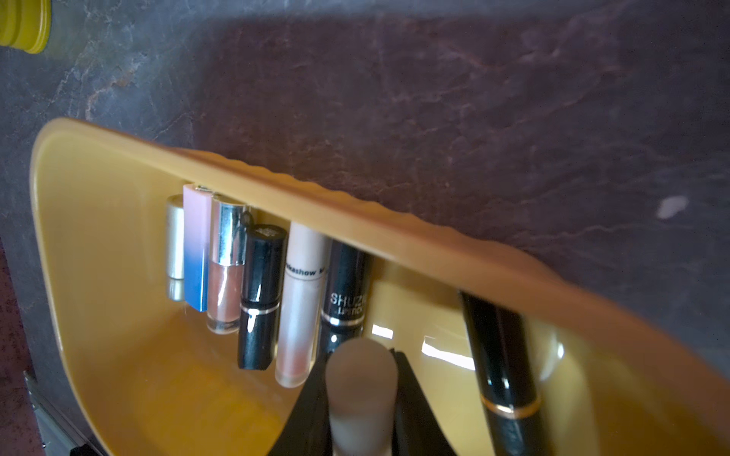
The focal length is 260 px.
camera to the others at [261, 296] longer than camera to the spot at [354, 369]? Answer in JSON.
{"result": true}
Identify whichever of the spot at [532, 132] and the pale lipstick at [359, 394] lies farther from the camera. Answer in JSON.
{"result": "spot at [532, 132]"}
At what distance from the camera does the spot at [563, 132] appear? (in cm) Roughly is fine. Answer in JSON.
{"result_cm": 9}
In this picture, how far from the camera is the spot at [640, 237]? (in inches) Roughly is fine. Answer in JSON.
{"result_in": 3}
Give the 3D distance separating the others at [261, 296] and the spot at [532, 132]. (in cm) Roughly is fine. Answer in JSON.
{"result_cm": 14}
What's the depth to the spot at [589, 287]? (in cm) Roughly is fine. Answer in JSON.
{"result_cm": 9}
